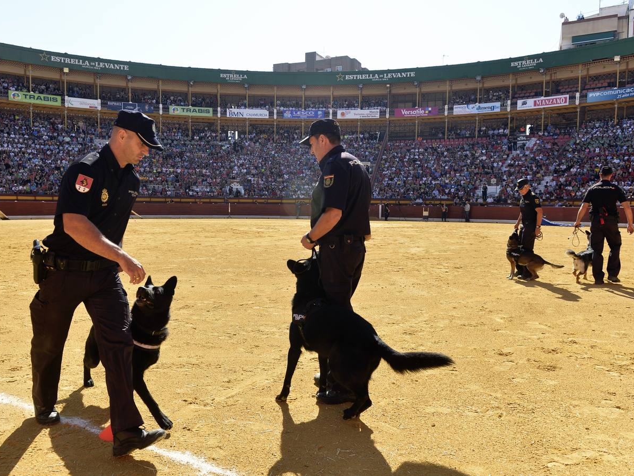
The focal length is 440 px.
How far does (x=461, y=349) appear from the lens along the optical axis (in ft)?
14.5

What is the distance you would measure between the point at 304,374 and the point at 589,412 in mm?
2188

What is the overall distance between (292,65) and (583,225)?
49.7 m

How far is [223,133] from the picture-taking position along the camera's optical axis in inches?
1748

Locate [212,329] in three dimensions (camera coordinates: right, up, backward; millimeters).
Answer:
(-1197, -1051, -5024)

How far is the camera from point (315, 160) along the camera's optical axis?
40874 mm

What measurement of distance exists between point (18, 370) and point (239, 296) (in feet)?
10.7

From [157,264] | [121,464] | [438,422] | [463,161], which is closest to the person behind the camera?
[121,464]

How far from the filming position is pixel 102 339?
258 cm

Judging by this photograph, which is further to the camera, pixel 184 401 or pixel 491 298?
pixel 491 298

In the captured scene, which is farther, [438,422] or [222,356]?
[222,356]

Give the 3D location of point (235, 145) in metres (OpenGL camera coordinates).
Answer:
(-7.77, 8.89, -41.94)

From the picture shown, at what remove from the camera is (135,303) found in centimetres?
275

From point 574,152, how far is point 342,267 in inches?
1413

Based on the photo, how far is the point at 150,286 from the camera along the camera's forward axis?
2858 millimetres

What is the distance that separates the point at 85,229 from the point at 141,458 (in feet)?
4.46

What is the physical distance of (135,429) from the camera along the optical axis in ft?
8.29

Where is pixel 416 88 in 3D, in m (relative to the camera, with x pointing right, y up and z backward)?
(9.58, 14.44, -42.40)

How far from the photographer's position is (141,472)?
2404 mm

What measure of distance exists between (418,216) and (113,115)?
29.7 meters

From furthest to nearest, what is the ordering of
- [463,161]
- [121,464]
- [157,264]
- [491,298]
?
[463,161] > [157,264] > [491,298] > [121,464]

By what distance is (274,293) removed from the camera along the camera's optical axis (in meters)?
6.95

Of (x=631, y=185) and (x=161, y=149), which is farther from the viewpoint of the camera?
(x=631, y=185)
